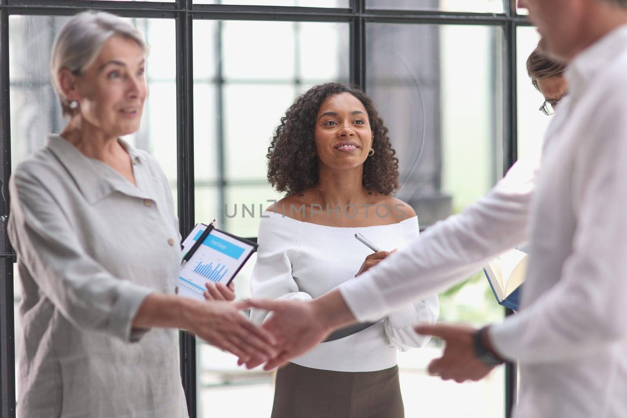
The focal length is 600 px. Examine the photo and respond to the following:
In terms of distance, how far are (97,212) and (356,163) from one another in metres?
1.27

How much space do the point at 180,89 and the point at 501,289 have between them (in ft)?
6.31

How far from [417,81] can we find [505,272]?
146 cm

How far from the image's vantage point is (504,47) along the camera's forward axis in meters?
3.63

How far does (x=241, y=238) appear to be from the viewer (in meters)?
1.95

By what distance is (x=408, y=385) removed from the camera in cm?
374

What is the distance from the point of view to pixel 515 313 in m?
3.11

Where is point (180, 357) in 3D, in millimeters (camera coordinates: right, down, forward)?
(-739, 830, 3328)

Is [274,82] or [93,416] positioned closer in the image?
[93,416]

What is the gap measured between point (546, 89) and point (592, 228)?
1.57 metres

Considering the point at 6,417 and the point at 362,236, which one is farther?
the point at 6,417

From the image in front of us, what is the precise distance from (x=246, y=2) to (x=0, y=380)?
2373 millimetres

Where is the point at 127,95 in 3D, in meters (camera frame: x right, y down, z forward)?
(-0.52, -0.32, 1.68)

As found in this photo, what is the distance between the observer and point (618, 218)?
101cm

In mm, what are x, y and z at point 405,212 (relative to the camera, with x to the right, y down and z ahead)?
(421, 18, 2725)

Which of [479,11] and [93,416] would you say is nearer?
[93,416]

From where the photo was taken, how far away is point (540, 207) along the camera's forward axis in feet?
3.95

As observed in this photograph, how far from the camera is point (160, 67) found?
3.20m

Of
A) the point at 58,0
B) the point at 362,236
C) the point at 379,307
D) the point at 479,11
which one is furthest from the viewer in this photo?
the point at 479,11

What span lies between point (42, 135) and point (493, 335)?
2.66 metres

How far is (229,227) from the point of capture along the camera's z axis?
11.0 ft

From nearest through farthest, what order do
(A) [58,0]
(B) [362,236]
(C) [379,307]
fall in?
(C) [379,307] < (B) [362,236] < (A) [58,0]

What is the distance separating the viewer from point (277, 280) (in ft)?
7.98
